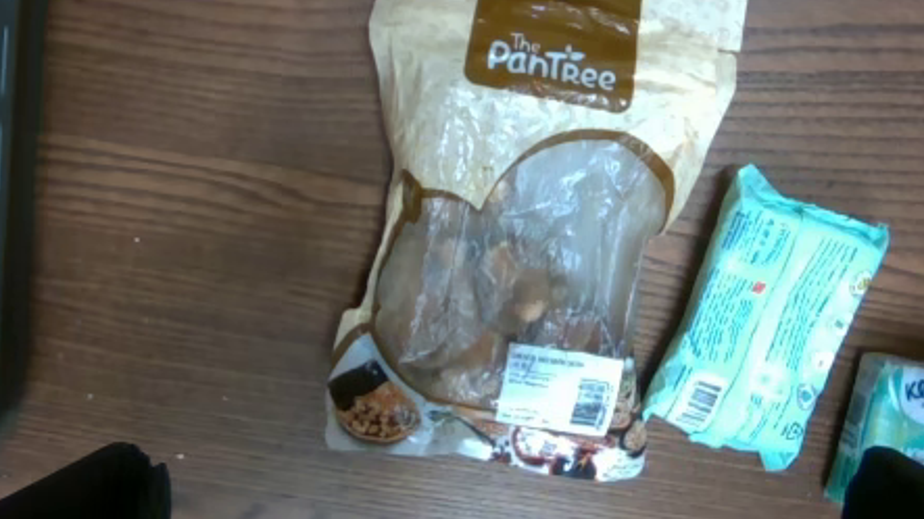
Q1. quick one: x, y, z of the beige Pantree snack pouch from the camera in meters? axes x right, y up, z forward.
A1. [0.030, 0.071, 0.280]

Q2. Identify the teal packet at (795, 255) and give its position relative to the camera as x, y, z in meters, using the axes x right, y up, z forward.
A2. [0.134, -0.004, 0.292]

